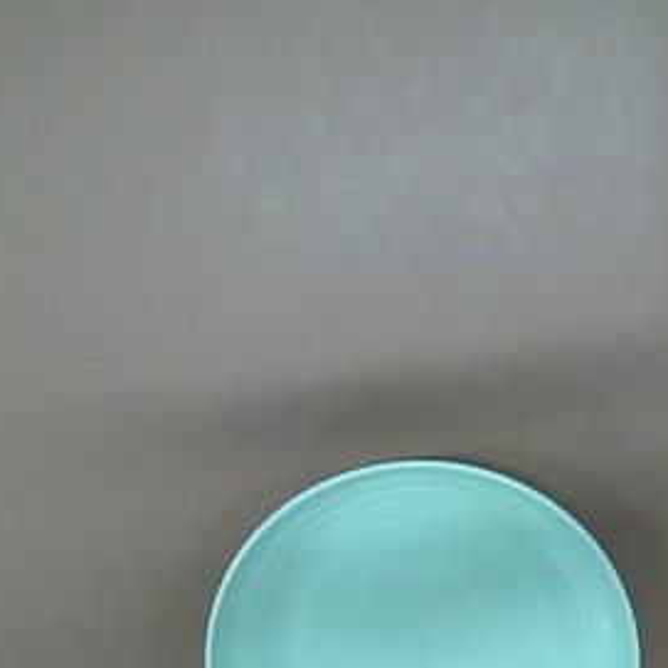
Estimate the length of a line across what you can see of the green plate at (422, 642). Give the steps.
Actual span ≈ 19.7 cm
Opposite edges: (208, 663), (639, 663)
Span in pixels = 639 - 208 = 431 px
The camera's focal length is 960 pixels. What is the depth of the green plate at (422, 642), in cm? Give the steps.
Depth = focal length * actual span / span in pixels = 960 * 19.7 / 431 = 43.9 cm
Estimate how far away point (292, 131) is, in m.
0.42
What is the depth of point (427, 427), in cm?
43.9
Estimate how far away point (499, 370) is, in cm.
43.3
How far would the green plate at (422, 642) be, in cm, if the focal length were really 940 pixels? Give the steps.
Depth = focal length * actual span / span in pixels = 940 * 19.7 / 431 = 43.0 cm
